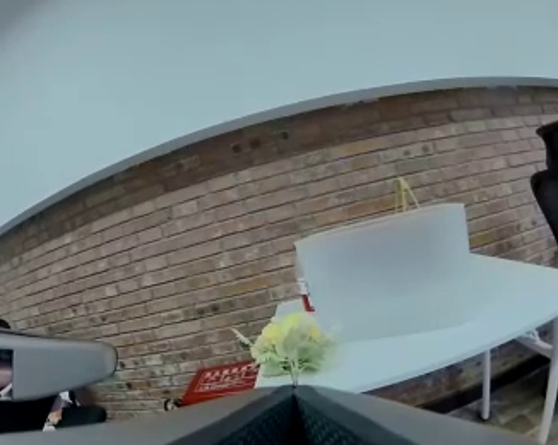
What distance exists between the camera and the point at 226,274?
0.95m

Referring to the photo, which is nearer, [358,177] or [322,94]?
[322,94]

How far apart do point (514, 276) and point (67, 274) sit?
1696mm

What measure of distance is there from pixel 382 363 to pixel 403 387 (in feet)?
2.39

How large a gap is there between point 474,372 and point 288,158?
1193 mm

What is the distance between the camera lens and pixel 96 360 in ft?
0.42

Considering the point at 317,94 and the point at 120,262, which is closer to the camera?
the point at 317,94

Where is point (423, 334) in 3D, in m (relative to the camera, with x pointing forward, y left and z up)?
(0.417, -0.275, -0.210)

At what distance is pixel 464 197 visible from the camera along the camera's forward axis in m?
0.89

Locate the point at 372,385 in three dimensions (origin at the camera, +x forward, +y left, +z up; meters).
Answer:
(0.336, -0.144, -0.252)

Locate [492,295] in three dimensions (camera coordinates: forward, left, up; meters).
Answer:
(0.467, -0.490, -0.157)

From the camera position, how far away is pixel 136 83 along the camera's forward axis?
34.20 inches

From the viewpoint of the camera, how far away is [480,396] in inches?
31.73

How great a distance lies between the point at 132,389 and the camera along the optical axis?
0.98 metres

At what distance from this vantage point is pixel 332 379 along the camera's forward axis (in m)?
0.37

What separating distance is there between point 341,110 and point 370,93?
13.0 cm

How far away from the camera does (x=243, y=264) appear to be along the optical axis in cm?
94.7

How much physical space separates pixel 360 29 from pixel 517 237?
3.455 feet

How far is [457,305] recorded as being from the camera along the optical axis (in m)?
0.40

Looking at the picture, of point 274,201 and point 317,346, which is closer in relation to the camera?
point 317,346

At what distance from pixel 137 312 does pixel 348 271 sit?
93.7 cm
